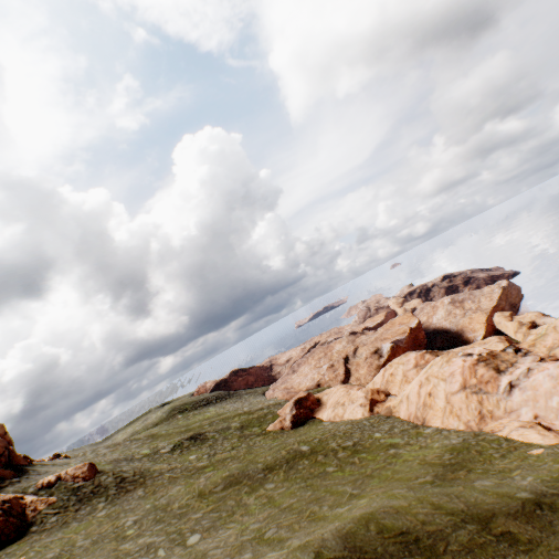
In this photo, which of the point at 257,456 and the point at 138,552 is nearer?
the point at 138,552

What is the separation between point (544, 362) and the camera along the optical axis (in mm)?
28978

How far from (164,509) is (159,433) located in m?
36.4

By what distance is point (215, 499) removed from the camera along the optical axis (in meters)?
27.0

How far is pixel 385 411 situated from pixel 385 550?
99.7 ft

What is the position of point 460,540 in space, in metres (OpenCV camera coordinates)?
(6.73, 9.83, 13.14)

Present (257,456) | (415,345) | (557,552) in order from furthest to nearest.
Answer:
(415,345), (257,456), (557,552)

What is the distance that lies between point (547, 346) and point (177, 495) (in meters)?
49.7

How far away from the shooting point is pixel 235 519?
2271 cm

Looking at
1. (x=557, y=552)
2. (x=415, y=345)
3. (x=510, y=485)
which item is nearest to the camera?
(x=557, y=552)

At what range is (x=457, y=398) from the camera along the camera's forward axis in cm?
3242

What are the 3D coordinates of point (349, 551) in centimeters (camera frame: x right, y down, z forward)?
(255, 1005, 1279)

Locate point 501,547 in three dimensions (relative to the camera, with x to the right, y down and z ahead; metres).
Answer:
(8.01, 9.78, 12.78)

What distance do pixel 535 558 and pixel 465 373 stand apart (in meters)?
22.2

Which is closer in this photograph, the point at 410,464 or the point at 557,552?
the point at 557,552

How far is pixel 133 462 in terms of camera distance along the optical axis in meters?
39.3

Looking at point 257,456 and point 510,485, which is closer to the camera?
point 510,485

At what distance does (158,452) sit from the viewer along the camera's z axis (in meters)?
43.5

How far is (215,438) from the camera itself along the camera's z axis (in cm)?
4801

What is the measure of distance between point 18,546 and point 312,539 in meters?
26.1

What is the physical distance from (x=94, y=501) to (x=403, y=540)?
29.7 meters

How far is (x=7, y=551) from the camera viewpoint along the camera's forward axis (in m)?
25.1

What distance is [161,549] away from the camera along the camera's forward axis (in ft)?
66.4
